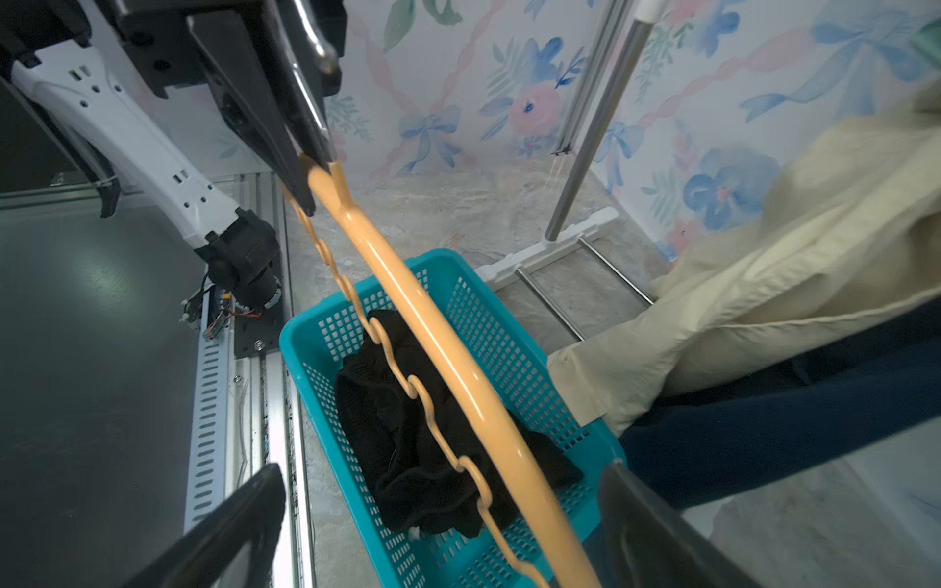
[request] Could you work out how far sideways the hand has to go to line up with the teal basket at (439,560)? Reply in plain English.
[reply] With respect to the gripper tips, the lateral displacement of the teal basket at (439,560) is 0.013 meters to the left.
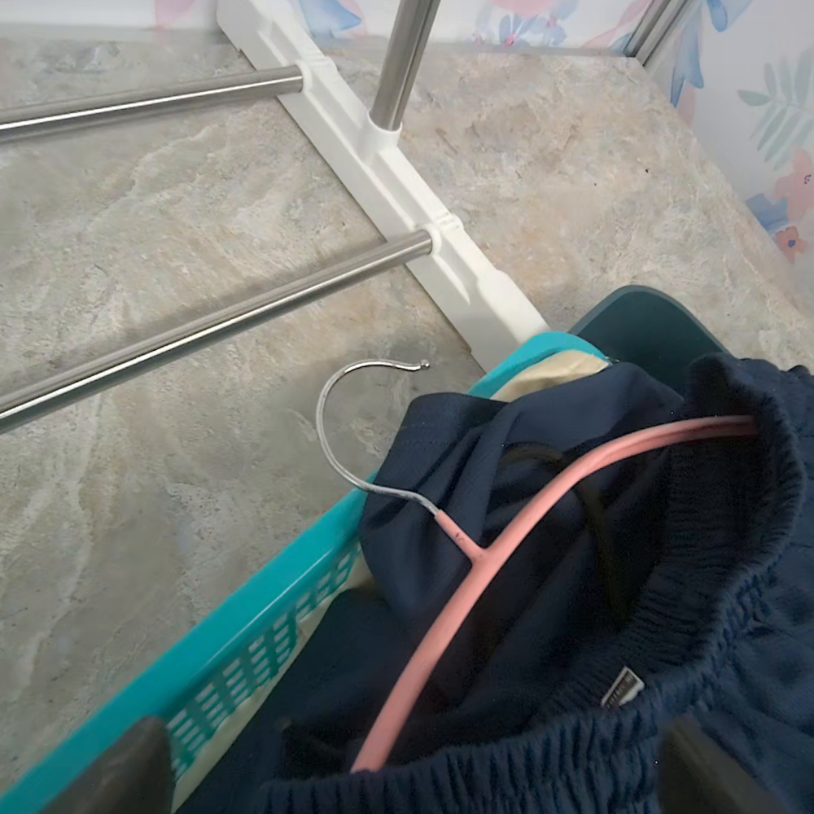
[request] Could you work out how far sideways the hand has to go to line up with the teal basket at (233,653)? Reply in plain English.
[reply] With respect to the gripper tips, the lateral displacement of the teal basket at (233,653) is 0.062 meters to the left.
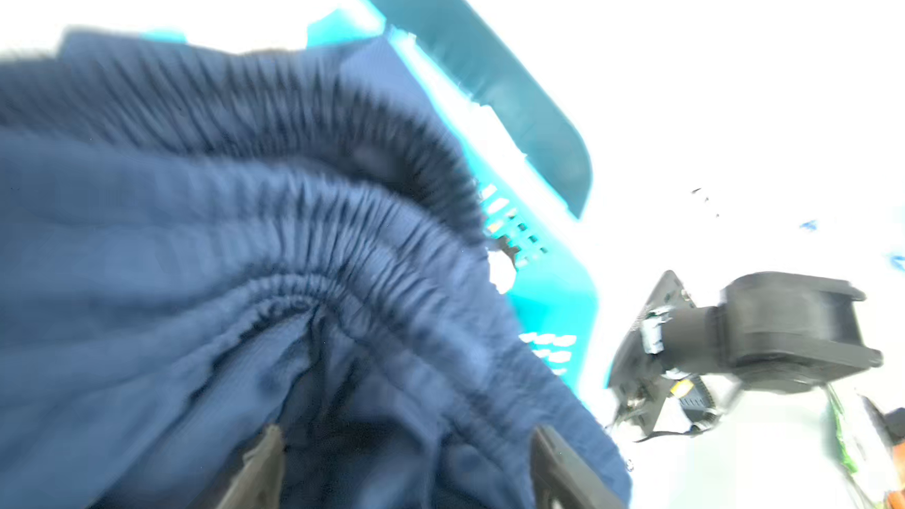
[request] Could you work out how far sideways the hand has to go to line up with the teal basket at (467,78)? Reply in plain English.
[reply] With respect to the gripper tips, the lateral displacement of the teal basket at (467,78) is 0.054 meters to the right.
